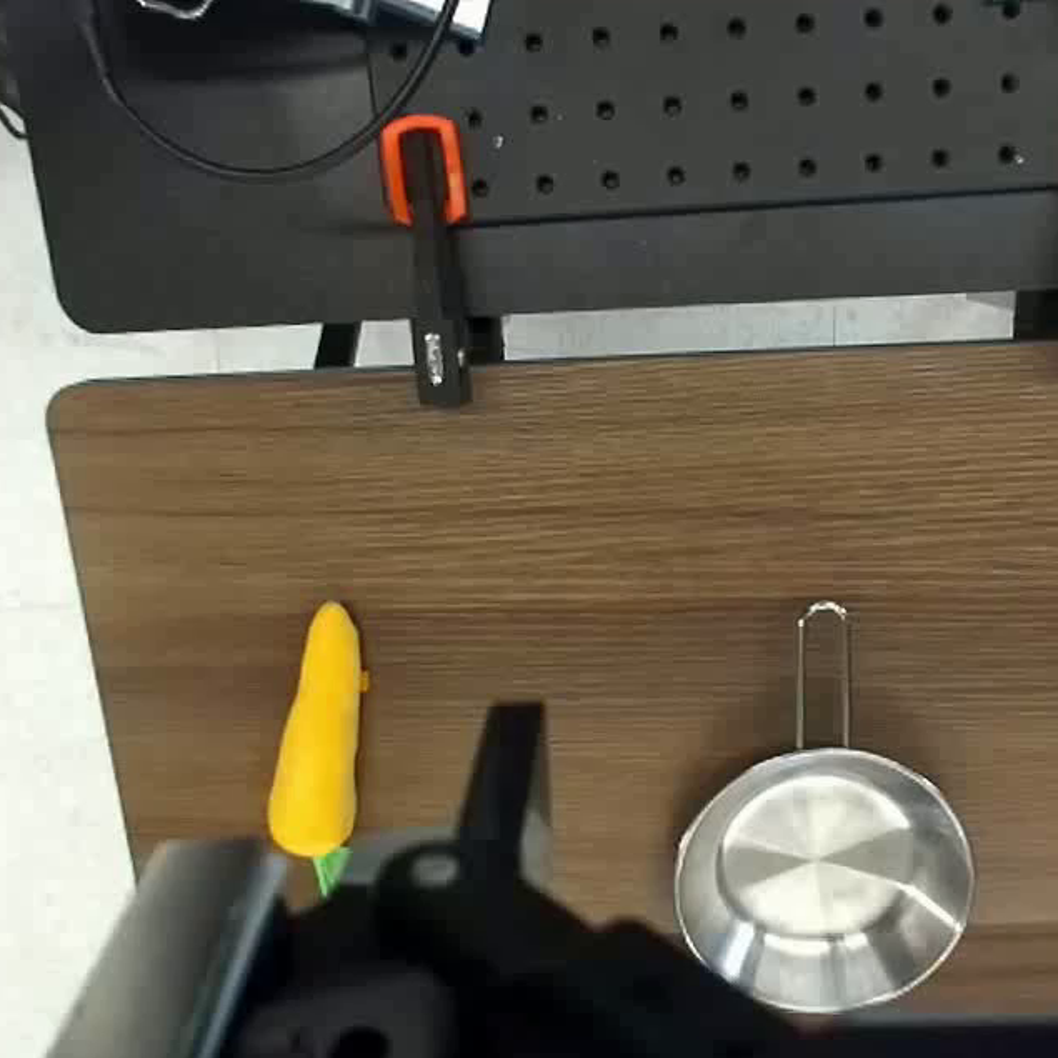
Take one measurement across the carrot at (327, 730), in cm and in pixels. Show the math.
Actual span ≈ 10.6 cm
Edges: (301, 859), (352, 616)
Apparent span = sqrt((352 - 301)^2 + (859 - 616)^2) = 248 px
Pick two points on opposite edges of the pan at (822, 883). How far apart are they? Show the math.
Actual span ≈ 11.8 cm
Edges: (743, 772), (974, 894)
Apparent span = sqrt((974 - 743)^2 + (894 - 772)^2) = 261 px
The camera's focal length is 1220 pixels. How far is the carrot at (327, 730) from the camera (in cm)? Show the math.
Distance = focal length * actual span / apparent span = 1220 * 10.6 / 248 = 52.1 cm
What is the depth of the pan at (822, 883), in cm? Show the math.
Distance = focal length * actual span / apparent span = 1220 * 11.8 / 261 = 55.2 cm
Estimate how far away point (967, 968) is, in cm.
61.1
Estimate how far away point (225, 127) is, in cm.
46.4
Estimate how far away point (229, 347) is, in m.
1.166
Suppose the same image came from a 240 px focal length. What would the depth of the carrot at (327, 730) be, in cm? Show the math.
Distance = focal length * actual span / apparent span = 240 * 10.6 / 248 = 10.3 cm
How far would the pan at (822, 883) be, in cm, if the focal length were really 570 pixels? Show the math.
Distance = focal length * actual span / apparent span = 570 * 11.8 / 261 = 25.8 cm
